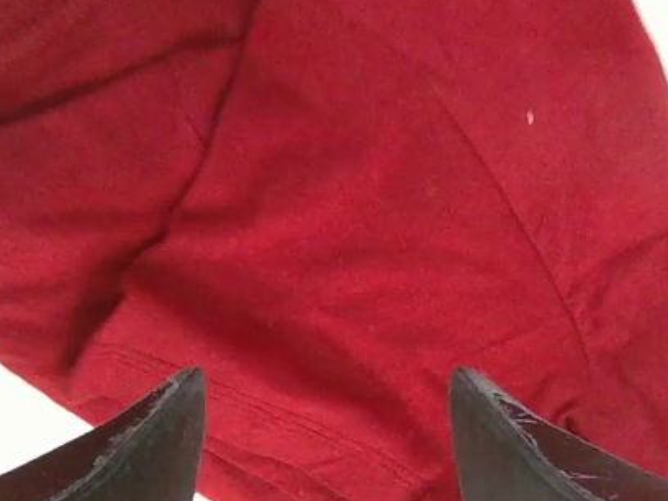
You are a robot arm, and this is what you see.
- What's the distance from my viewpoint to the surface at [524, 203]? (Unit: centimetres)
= 23.2
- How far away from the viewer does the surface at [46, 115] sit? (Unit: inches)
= 7.2
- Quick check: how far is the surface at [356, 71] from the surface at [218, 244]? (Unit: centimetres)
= 6.9
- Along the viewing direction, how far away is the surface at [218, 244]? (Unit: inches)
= 7.9
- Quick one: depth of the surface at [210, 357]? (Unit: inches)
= 7.9
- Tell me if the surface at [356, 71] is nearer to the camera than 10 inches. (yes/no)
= Yes
